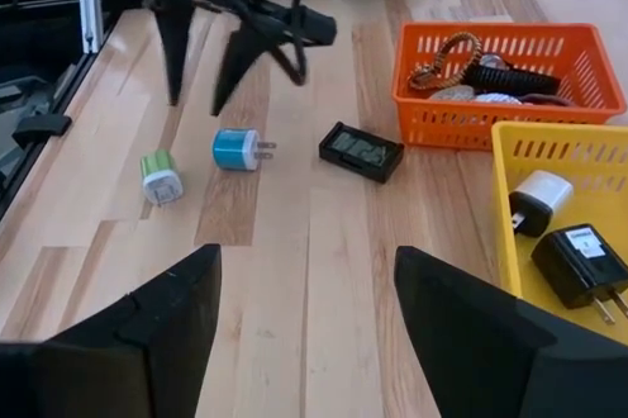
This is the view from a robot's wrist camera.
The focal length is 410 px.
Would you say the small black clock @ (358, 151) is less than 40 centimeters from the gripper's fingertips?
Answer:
yes
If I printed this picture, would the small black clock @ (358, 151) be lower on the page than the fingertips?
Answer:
no
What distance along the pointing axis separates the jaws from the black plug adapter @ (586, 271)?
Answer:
0.103 meters
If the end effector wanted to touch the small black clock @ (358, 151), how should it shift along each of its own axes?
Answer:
0.062 meters to the right, then 0.033 meters down, then 0.236 meters forward
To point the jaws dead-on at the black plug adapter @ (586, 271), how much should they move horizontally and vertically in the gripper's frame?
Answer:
0.166 meters to the right, then 0.066 meters down
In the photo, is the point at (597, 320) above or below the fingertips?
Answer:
below
